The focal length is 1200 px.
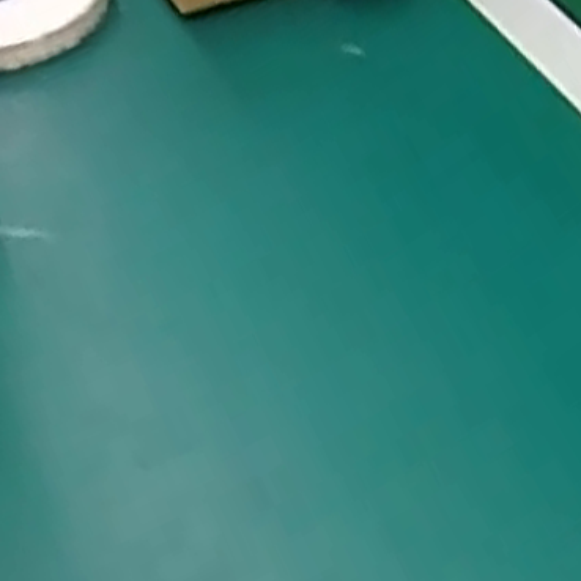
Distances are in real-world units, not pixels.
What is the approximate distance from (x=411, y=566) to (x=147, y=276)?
19.6cm

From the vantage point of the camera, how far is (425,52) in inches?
25.79

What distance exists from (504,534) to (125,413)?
0.17 m

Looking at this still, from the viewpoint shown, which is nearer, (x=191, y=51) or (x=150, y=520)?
(x=150, y=520)

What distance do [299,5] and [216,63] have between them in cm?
6.9

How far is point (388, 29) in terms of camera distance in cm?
66.7

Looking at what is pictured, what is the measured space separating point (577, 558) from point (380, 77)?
0.969 feet

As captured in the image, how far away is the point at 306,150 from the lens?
630 millimetres

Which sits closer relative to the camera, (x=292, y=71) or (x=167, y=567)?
(x=167, y=567)

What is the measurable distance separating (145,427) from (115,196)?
0.448 ft

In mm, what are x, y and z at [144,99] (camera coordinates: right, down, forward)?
(-81, -106, 665)

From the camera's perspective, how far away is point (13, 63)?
0.68 meters

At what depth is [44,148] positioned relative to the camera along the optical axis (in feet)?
2.04

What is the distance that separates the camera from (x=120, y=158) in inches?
24.38

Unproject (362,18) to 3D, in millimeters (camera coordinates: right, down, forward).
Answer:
(42, -156, 678)

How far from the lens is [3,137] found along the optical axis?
626 mm

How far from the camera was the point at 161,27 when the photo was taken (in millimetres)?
700

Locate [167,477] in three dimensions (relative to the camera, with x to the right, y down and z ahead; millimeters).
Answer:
(-50, 76, 500)

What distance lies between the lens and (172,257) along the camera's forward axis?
0.58 metres

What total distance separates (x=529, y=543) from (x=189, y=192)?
0.25 meters
